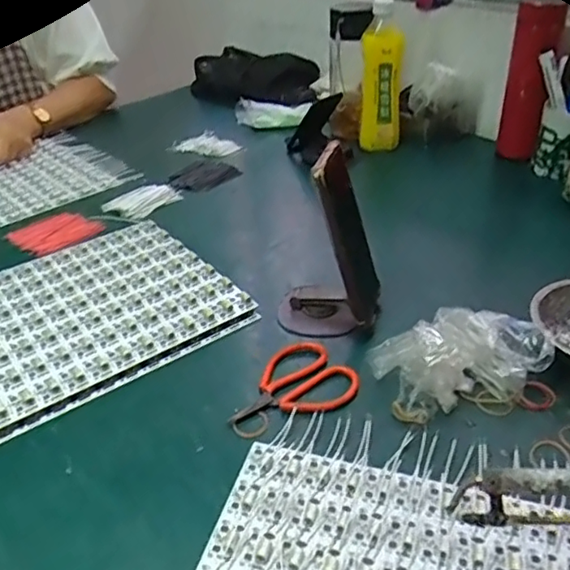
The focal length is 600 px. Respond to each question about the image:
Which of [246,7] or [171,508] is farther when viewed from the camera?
[246,7]

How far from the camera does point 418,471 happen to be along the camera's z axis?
43.6cm

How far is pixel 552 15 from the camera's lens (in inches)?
27.89

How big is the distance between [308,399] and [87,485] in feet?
0.60

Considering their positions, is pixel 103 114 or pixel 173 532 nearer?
pixel 173 532

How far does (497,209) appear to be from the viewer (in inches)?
32.63

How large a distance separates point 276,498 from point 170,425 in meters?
0.12

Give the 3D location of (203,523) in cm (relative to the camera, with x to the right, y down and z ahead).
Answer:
(-5.6, 16.5, 41.5)

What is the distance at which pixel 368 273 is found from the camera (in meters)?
0.57

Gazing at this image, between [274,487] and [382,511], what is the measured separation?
3.07 inches

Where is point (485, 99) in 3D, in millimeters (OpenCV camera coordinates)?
(284, -262, 847)

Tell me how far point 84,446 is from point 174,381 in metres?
0.10

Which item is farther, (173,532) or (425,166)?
(425,166)

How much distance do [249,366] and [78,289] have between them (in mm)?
214

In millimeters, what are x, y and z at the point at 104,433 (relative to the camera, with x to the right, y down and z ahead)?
(-146, 120, 485)

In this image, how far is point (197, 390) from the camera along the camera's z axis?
0.52 metres

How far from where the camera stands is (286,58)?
1.10 metres

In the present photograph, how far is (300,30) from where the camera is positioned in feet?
3.50

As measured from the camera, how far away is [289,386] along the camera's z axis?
519 millimetres

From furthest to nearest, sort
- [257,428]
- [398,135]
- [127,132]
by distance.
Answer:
[127,132] > [398,135] > [257,428]

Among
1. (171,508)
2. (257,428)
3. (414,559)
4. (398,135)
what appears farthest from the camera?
(398,135)

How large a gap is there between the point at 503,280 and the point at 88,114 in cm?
75.3

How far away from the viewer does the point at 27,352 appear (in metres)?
0.55
